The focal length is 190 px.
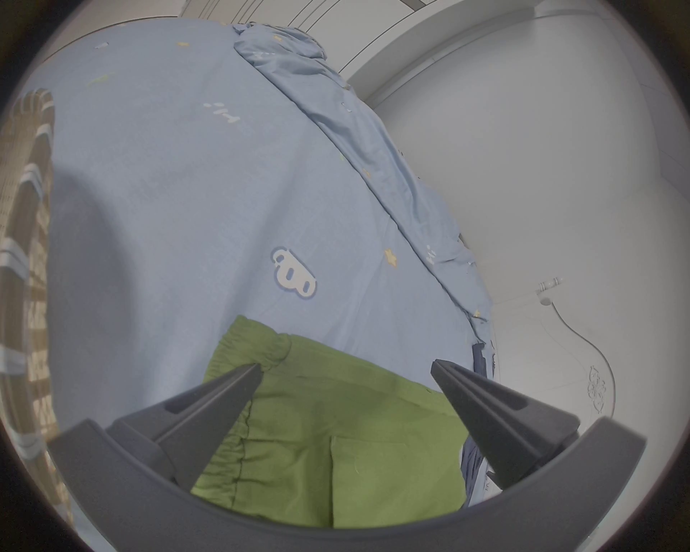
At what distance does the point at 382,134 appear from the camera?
38.6 centimetres

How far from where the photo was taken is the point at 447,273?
466 millimetres

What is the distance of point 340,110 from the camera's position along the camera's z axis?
314 mm

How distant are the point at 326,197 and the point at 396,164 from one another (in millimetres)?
260

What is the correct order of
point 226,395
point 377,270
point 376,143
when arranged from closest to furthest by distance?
point 226,395 → point 377,270 → point 376,143

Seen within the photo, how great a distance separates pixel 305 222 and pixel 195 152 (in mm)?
133

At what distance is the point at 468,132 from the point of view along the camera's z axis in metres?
0.864

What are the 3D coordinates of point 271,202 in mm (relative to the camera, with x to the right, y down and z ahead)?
(-72, -73, 170)

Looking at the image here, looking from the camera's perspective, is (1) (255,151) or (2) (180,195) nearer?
(2) (180,195)

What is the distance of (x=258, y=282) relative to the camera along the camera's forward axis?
137 millimetres

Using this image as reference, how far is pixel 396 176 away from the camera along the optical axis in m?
0.388

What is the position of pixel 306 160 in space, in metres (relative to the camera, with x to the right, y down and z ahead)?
(-0.055, -0.163, 0.233)

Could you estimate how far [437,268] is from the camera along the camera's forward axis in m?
0.440

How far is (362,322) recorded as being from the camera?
20.6 centimetres

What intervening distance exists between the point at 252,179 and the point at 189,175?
0.061 metres

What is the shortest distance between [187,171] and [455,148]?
1.433 meters

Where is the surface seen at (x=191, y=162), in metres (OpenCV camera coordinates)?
(-0.136, -0.100, 0.118)

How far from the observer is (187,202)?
0.364ft

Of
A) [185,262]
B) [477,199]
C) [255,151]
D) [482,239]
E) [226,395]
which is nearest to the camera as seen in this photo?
[226,395]

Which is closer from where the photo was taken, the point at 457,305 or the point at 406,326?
the point at 406,326

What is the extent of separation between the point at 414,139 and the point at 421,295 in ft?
4.006

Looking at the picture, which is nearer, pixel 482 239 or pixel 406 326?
pixel 406 326

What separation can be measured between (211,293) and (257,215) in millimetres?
82
